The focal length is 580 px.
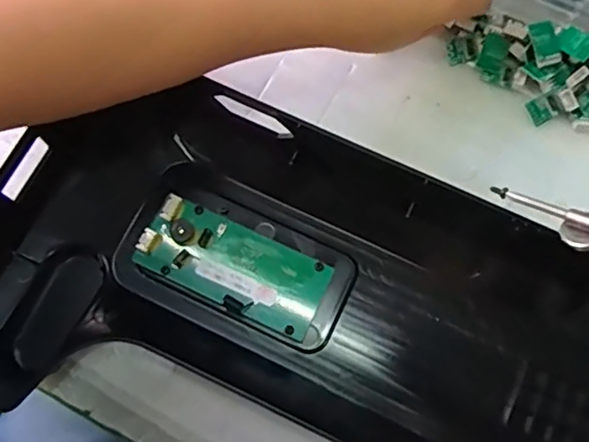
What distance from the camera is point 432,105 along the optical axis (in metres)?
0.381

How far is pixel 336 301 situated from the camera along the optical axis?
1.111 ft

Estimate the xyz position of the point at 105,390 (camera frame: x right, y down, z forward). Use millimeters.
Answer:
(-108, 97, 335)

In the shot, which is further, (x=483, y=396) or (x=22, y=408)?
(x=22, y=408)

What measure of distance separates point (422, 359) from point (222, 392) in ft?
0.384

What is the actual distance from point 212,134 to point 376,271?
0.429 feet

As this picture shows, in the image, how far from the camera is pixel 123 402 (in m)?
0.334

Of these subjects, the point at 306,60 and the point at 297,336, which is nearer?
the point at 297,336

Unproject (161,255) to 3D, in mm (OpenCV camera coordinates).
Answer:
(-77, 20, 339)

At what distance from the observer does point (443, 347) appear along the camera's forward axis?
339mm

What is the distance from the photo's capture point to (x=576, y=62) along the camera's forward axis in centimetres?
36.6

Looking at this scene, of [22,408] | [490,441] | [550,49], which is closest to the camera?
[490,441]

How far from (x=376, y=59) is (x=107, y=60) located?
18.3 cm

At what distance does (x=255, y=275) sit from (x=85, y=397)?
4.67 inches

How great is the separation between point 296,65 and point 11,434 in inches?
16.14

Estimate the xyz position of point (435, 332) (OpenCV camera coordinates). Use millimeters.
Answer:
(83, 65, 341)

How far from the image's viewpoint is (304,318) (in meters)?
0.333

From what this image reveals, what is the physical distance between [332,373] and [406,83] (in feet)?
0.627

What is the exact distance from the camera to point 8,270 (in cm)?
32.7

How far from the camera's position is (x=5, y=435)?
1.715ft

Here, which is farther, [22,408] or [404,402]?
[22,408]

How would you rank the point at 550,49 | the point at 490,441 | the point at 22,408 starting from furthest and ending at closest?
the point at 22,408
the point at 550,49
the point at 490,441

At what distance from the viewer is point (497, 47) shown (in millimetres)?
377
